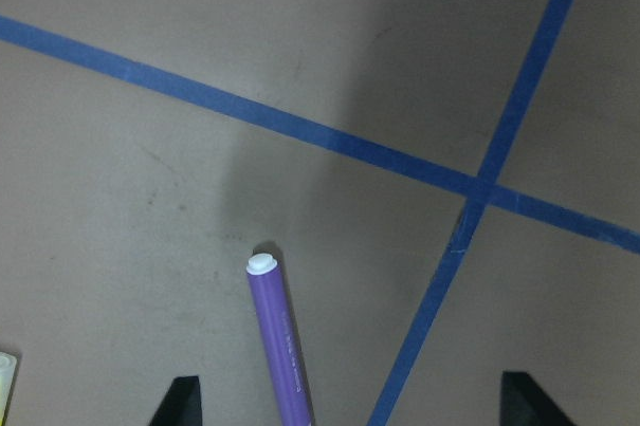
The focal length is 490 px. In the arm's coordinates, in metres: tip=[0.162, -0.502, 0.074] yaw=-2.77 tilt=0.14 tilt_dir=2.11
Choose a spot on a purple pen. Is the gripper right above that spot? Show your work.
Purple pen: at (262, 270)
Where the gripper would land: (331, 281)
Offset right in the image ≈ -0.032 m
Offset up in the image ≈ 0.011 m
Image right, in the arm's axes = (cos(yaw), sin(yaw)) = (cos(-2.77), sin(-2.77)) = (-0.932, -0.363)
Image up, in the arm's axes = (-sin(yaw), cos(yaw)) = (0.363, -0.932)
Move = offset right * image right + offset up * image up = -0.032 * (-0.932, -0.363) + 0.011 * (0.363, -0.932) = (0.034, 0.001) m
New position = tip + move = (0.162, -0.502) + (0.034, 0.001) = (0.196, -0.501) m
Length of the move = sqrt(0.034^2 + 0.001^2) = 0.034 m
Lined up (within 0.02 m)? 0.034 >= 0.02, so no
